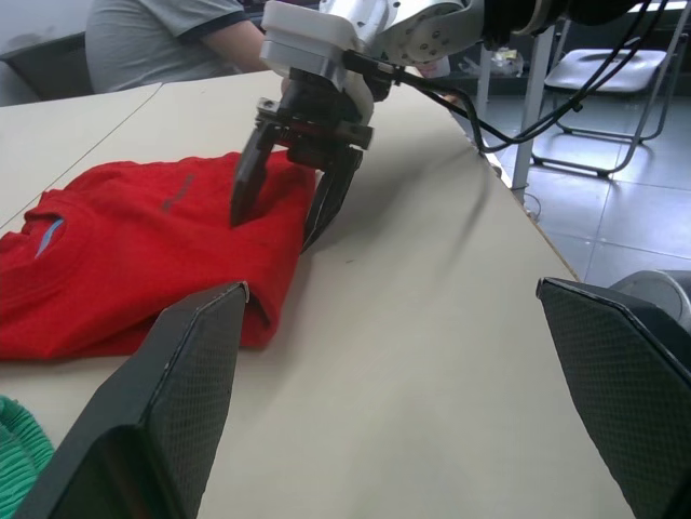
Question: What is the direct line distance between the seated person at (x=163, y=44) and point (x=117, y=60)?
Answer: Straight line: 102 mm.

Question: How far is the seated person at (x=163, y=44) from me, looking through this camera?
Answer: It's roughly 866 mm from the lens.

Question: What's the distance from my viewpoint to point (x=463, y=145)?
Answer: The camera is 376 mm from point (x=463, y=145).

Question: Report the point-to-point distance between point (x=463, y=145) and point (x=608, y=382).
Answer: The distance is about 329 mm.

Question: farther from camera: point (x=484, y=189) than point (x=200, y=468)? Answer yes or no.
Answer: Yes

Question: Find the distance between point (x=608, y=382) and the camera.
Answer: 76 mm or so.

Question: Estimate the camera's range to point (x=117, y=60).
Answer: 868 mm, roughly.

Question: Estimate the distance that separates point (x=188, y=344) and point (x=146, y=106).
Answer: Somewhere around 679 mm.

